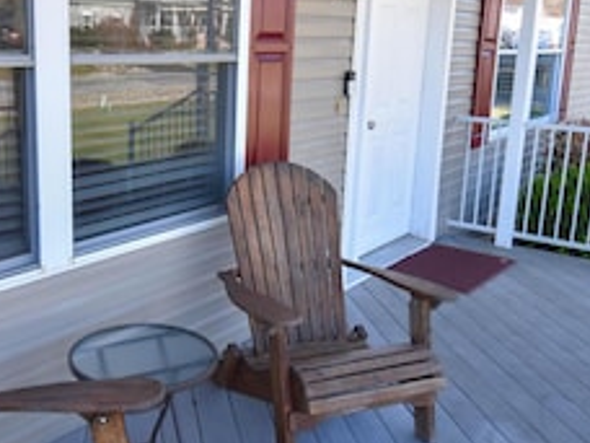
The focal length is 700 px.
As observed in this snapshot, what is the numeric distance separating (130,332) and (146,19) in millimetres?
1200

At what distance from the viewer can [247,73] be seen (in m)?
3.09

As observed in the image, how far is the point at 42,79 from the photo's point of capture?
2.18m

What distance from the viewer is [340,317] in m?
3.03

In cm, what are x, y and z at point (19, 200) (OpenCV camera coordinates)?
(-95, -7, 228)

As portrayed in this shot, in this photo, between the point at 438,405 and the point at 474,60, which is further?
the point at 474,60

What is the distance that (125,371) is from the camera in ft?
7.11

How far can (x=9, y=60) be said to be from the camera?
6.81ft

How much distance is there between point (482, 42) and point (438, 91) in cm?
79

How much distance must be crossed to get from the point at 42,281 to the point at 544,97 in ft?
20.6

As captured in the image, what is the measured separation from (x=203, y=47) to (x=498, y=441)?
1955 mm

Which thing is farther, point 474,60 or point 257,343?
point 474,60

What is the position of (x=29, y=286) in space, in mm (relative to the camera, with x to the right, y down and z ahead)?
(-928, 220, 2322)

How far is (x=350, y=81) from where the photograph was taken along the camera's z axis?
12.8 feet

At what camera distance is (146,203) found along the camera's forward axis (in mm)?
2847

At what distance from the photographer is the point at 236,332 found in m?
3.50

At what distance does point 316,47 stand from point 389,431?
1882 mm

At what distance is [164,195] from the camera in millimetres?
2932

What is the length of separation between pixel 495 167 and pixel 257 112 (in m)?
3.67

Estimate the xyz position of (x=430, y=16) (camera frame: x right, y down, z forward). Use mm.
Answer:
(896, -1417, 4873)
